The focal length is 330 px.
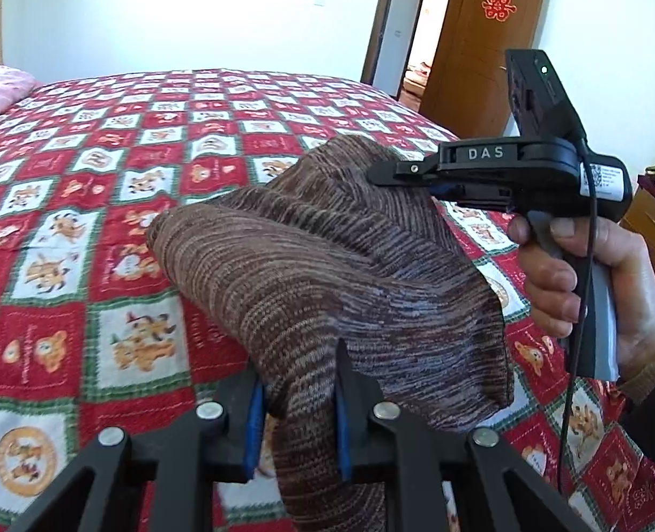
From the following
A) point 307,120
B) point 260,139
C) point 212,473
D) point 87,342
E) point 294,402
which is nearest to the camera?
point 212,473

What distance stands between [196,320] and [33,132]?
0.664 meters

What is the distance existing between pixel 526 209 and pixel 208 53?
2.180m

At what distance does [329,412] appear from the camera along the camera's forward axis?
10.4 centimetres

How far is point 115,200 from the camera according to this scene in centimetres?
33.1

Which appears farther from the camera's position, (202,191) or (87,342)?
(202,191)

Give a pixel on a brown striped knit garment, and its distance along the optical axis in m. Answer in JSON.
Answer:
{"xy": [308, 275], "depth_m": 0.143}

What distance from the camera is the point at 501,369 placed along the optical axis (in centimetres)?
18.1

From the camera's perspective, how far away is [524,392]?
240 mm

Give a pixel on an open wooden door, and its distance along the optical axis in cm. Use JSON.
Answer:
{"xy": [485, 39], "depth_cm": 187.2}

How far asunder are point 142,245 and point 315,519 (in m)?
0.289

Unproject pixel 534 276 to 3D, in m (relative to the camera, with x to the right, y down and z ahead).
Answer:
(0.125, 0.006, 0.168)

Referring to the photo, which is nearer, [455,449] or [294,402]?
[455,449]

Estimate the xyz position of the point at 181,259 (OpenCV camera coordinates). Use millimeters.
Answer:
(-75, -3, 157)

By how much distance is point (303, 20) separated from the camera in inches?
68.94

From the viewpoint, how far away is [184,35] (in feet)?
4.994

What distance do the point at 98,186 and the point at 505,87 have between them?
99.08 inches

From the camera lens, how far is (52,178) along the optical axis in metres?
0.335

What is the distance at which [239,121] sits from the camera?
0.577 m
